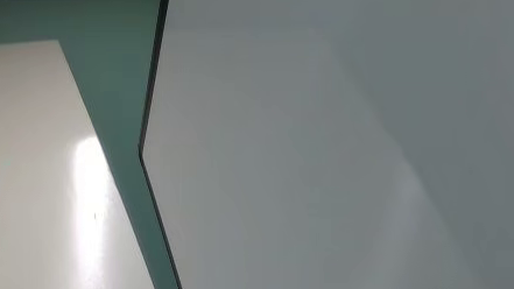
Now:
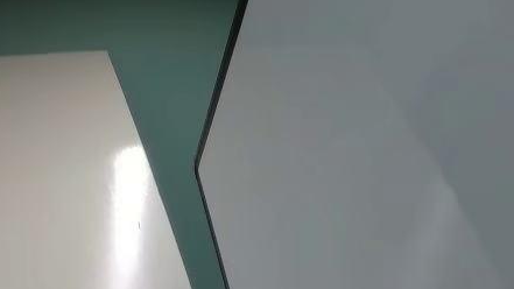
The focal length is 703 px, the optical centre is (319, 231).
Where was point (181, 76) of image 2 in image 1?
[138, 64]
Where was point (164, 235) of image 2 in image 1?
[122, 227]
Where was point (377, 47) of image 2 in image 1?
[290, 22]
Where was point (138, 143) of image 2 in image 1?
[92, 134]
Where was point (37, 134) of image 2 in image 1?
out of view
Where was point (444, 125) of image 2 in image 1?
[353, 99]
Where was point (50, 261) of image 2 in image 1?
[4, 256]
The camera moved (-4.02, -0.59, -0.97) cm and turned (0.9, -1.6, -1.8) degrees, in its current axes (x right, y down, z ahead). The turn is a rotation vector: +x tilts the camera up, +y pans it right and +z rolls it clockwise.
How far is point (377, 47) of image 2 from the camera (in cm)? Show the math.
Same point in image 1: (290, 22)
Lens distortion: small
Corrected for the turn = (290, 22) rotated by (-0.9, 1.6, 1.8) degrees = (316, 34)
Parallax in x = 316 − 377 = -61 px
Pixels from centre = 316 − 319 = -3 px
Depth = (focal length × move right − pixels from centre × move ahead) ÷ parallax = (703 × (-4.02) − (-3) × (-0.97)) ÷ (-61) = (-2826.06 − 2.91) ÷ (-61) = -2828.97 ÷ (-61) = 46.4 cm
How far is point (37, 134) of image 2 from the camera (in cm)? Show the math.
Same point in image 1: out of view, so can't triangulate
Depth ≈ 152.2 cm
